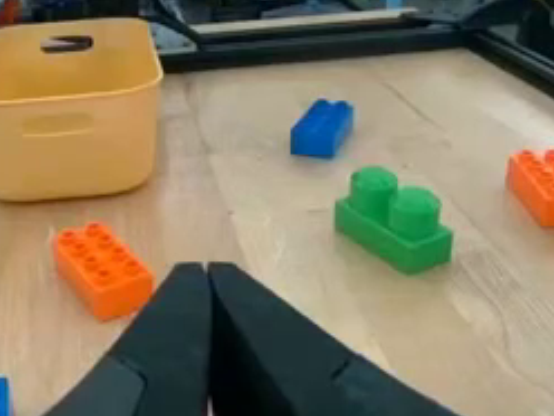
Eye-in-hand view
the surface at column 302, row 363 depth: 2.9 in
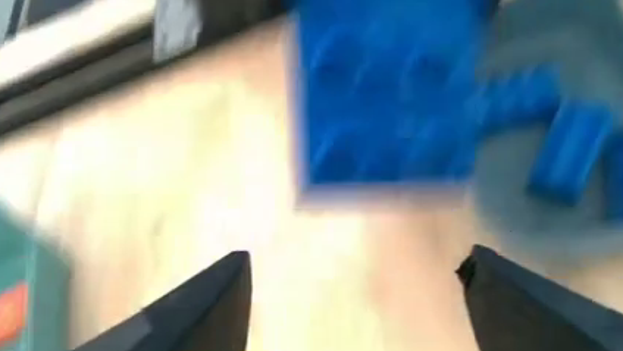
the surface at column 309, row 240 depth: 14.0 in
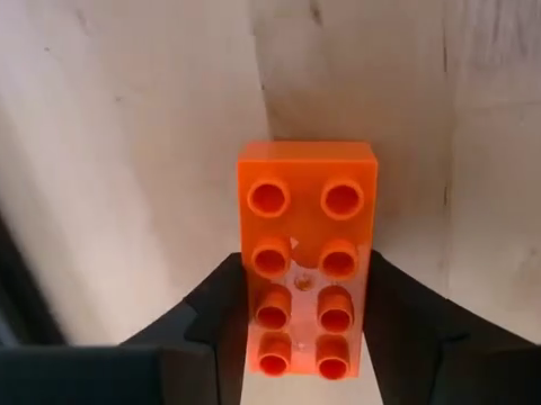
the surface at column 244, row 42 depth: 3.3 in
